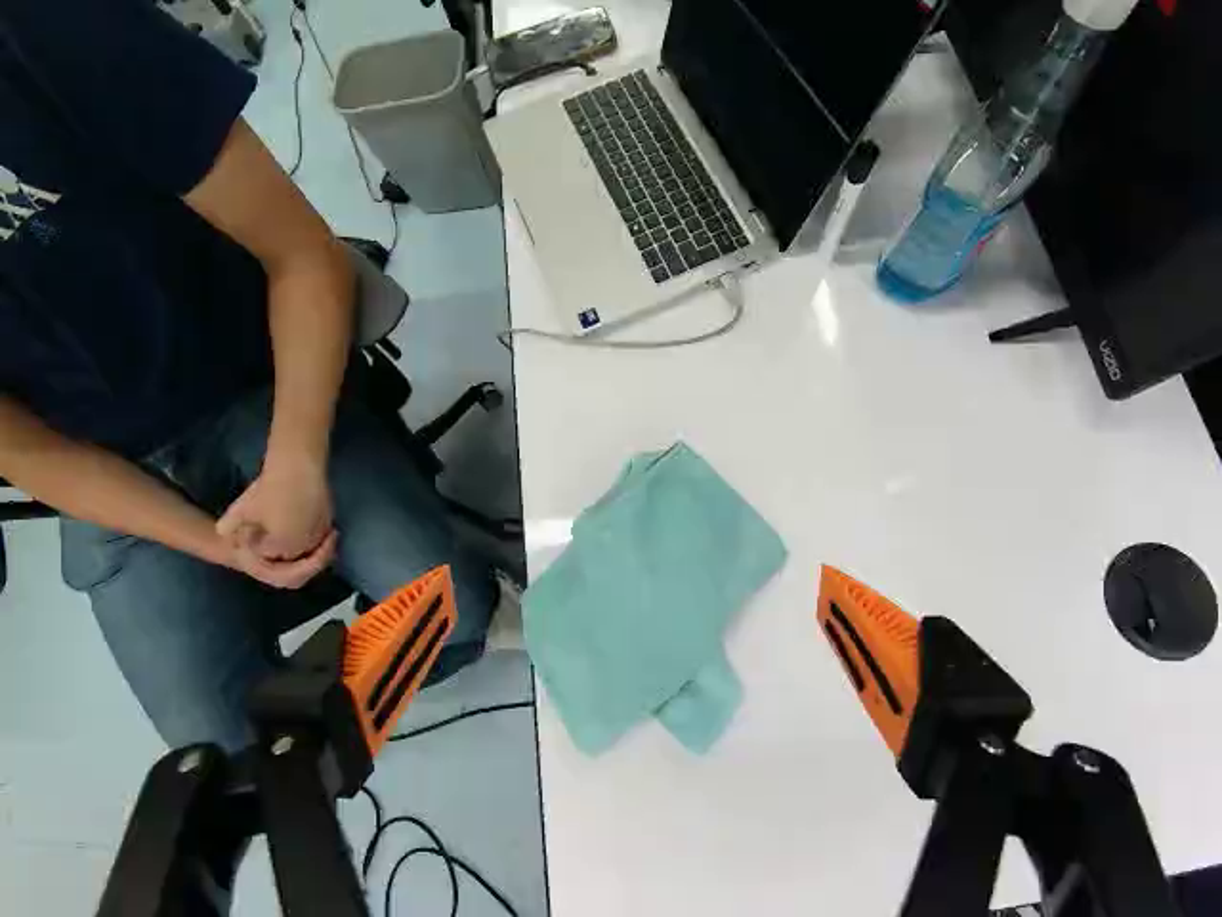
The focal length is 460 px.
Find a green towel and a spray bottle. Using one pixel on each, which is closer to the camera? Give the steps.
Green towel: pixel (653, 597), depth ~ 36.3 cm
Spray bottle: pixel (976, 182), depth ~ 32.1 cm
Depths: 32.1 < 36.3
Closer to the camera: spray bottle
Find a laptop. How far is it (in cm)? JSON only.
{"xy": [623, 190], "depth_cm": 48.4}
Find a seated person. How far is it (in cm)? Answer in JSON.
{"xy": [285, 516], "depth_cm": 45.5}
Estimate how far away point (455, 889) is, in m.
1.021
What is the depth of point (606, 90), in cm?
52.3
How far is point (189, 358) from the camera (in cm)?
47.1
